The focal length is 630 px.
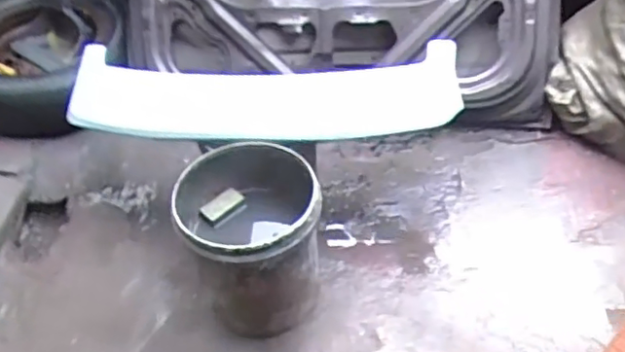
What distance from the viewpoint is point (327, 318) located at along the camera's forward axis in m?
1.453

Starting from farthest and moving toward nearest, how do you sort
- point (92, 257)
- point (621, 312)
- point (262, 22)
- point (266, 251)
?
1. point (262, 22)
2. point (92, 257)
3. point (621, 312)
4. point (266, 251)

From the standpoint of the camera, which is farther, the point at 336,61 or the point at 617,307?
the point at 336,61

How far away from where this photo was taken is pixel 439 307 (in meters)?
1.467

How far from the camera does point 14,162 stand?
1.802 metres

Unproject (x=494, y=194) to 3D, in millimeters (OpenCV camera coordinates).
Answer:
(484, 51, 1673)

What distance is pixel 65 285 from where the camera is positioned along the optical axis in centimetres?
157.4

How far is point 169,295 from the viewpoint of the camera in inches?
59.74

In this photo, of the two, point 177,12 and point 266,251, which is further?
point 177,12

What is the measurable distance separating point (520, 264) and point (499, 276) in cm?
6.3

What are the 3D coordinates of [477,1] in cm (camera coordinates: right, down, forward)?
(44.5, -47.1, 169.1)

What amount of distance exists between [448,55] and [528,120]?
0.429 m

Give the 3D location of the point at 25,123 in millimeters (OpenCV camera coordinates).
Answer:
(-819, -152, 1792)

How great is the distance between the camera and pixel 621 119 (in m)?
1.585

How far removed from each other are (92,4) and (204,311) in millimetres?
1169

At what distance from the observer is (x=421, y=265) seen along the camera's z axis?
61.09 inches

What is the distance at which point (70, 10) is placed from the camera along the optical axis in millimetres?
2011

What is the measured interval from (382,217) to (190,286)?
1.708 feet

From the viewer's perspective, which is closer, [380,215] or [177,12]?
[380,215]

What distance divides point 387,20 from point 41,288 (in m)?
1.177

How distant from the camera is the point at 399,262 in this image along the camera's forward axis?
1.564 metres

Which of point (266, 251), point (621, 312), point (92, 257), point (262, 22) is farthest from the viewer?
point (262, 22)

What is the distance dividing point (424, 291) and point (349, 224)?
0.861 feet
